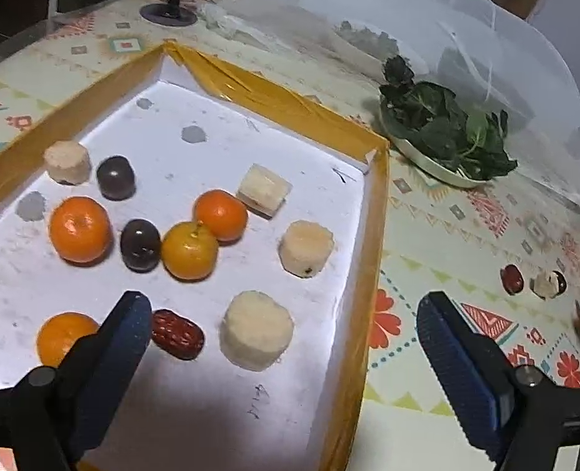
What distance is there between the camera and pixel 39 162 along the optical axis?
0.213m

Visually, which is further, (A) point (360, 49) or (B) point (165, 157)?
(A) point (360, 49)

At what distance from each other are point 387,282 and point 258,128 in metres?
0.175

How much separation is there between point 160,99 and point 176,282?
18.6 centimetres

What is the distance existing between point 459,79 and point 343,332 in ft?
1.448

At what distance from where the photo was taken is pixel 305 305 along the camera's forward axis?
24.0 centimetres

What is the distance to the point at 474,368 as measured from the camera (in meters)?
0.078

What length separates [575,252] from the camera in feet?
1.459

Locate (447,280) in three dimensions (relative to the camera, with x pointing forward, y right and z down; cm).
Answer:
(30.9, 13.4, 4.1)

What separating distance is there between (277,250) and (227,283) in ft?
0.154

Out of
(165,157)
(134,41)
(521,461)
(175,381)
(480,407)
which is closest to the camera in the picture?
(521,461)

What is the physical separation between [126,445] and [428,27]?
25.69 inches

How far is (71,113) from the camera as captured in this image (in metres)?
0.226

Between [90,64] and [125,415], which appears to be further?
[90,64]

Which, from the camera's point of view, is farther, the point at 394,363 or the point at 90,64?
the point at 90,64

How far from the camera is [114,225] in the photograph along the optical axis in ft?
0.733

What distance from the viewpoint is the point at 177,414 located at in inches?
6.73

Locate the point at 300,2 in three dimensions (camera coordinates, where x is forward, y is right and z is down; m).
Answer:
(0.468, 0.016, -0.325)

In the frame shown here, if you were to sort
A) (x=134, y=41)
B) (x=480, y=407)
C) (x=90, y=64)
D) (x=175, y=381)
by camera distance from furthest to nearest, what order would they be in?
(x=134, y=41)
(x=90, y=64)
(x=175, y=381)
(x=480, y=407)

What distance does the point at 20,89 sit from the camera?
0.262 m

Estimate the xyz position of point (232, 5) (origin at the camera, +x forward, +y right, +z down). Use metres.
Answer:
(0.448, -0.079, -0.308)

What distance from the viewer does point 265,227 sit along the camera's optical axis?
0.269m

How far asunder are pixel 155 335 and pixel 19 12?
167.3 cm
